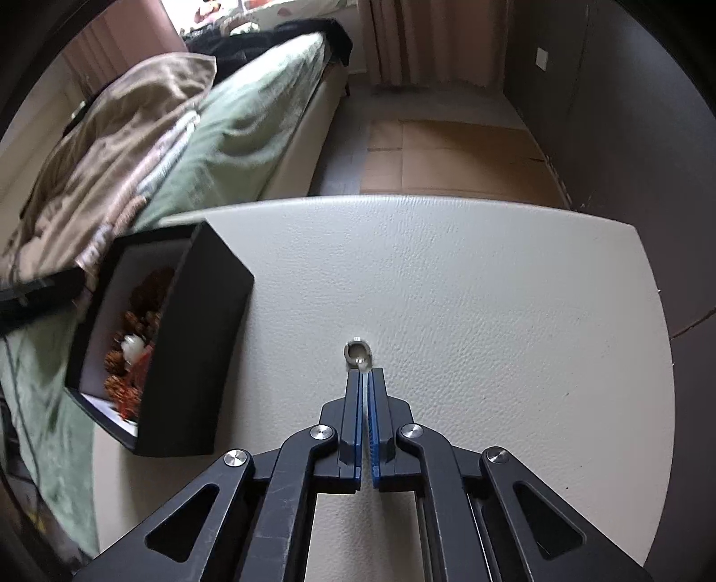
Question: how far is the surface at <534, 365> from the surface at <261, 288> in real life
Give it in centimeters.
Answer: ~16.6 cm

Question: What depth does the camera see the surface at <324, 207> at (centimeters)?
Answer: It's 18.5 cm away.

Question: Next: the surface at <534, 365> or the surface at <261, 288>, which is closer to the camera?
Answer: It looks like the surface at <534, 365> is nearer.

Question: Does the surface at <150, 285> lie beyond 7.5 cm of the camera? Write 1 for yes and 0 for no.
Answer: 1

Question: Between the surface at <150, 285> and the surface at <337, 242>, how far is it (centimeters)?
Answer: My estimate is 13.3 cm.

